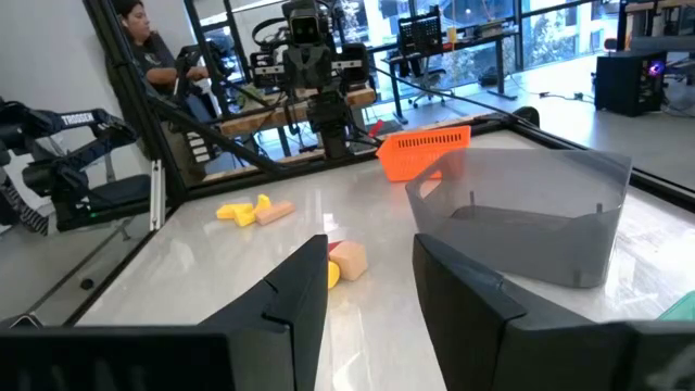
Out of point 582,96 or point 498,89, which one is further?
point 498,89

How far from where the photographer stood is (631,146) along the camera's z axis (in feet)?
8.23

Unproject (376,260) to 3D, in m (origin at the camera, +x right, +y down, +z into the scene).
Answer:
(0.038, 0.079, 0.420)

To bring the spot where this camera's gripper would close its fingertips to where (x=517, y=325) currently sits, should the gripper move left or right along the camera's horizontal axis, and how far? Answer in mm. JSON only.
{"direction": "right", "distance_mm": 18}

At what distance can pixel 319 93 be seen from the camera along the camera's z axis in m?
0.69

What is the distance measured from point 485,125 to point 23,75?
3.49 metres

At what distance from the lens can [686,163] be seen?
2.12m

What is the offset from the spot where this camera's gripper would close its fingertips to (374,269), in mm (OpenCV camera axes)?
(23, 68, 294)

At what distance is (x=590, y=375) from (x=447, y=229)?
33.3 centimetres

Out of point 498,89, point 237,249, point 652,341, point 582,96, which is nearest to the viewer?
point 652,341

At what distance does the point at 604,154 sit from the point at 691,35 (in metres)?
3.87

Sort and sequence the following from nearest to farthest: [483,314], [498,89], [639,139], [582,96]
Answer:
[483,314]
[639,139]
[582,96]
[498,89]

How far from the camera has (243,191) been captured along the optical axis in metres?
0.75

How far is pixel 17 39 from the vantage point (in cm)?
263.1

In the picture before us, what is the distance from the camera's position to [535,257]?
1.043 feet

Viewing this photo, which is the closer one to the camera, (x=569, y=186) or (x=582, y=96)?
(x=569, y=186)

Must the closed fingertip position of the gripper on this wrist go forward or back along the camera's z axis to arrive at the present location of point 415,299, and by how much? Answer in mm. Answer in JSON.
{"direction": "forward", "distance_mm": 236}

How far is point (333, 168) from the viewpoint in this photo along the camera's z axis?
76.5 centimetres

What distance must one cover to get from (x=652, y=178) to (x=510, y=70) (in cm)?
480.0

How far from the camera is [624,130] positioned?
2.80 metres

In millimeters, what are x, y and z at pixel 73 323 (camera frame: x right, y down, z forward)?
(-340, 162, 436)

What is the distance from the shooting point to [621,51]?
3292mm

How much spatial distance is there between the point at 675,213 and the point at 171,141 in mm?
831

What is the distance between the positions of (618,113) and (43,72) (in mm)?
4866

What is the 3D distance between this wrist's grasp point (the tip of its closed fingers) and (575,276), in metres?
0.28

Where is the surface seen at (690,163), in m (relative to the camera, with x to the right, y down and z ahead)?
(2.097, -0.185, 2.114)

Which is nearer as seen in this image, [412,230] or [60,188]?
[412,230]
